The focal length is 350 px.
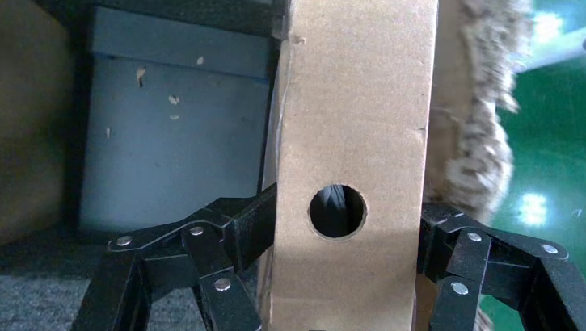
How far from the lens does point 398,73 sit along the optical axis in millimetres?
118

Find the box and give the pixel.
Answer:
(352, 119)

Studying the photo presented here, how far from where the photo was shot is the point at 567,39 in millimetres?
379

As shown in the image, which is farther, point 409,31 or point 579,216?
point 579,216

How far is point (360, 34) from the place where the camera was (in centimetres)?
11.8

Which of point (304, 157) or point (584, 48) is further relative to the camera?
point (584, 48)

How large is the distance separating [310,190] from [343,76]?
0.040 metres

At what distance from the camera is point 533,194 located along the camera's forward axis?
15.34 inches

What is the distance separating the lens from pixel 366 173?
0.118 metres

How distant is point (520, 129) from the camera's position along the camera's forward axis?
0.378m

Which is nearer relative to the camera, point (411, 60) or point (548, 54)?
point (411, 60)

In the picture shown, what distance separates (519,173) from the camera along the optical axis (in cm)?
38.3

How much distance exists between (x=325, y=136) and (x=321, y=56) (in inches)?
1.06

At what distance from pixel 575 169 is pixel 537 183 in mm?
55

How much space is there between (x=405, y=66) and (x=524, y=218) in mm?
368

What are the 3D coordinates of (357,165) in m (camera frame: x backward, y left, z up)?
(-0.118, -0.022, 0.000)

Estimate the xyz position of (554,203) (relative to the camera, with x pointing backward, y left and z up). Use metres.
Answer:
(-0.397, -0.308, -0.044)

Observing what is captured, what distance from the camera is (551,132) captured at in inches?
15.19
